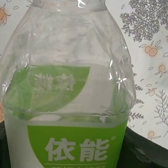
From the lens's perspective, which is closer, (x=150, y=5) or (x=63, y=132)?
(x=63, y=132)

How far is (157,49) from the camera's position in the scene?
0.967 feet

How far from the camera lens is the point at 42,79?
8.5 cm

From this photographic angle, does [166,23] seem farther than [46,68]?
Yes

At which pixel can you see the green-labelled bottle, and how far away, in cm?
(67, 124), 8.5 cm

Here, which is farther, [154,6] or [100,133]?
[154,6]

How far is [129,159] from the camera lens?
8.8 centimetres

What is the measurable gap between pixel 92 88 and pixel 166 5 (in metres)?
0.24

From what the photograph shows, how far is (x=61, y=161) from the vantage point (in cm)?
9.2

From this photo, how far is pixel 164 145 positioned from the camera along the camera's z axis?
316 millimetres

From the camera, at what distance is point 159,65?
0.977 feet

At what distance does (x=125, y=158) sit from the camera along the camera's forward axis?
0.10 m

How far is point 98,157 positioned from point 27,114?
35 mm

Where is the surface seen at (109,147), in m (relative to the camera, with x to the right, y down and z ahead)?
(0.010, 0.026, 0.093)

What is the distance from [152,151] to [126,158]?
12 millimetres

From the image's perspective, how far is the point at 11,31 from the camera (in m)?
0.27

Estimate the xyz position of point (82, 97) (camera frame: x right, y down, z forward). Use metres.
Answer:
(-0.001, 0.005, 0.085)
